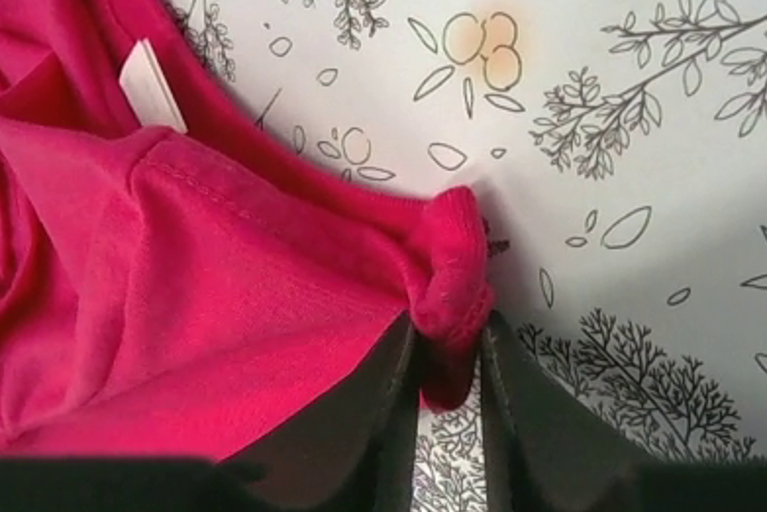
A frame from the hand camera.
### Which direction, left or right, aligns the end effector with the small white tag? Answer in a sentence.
In the photo, the small white tag is found to the left of the gripper.

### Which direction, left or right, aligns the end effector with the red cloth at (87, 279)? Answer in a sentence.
In the photo, the red cloth is found to the left of the gripper.

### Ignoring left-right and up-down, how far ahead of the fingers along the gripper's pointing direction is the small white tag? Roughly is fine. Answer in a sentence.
To be level with the small white tag, the gripper must still advance 0.07 meters.

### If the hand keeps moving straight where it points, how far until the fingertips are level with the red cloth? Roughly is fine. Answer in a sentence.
To be level with the red cloth, the gripper must still advance 0.04 meters.

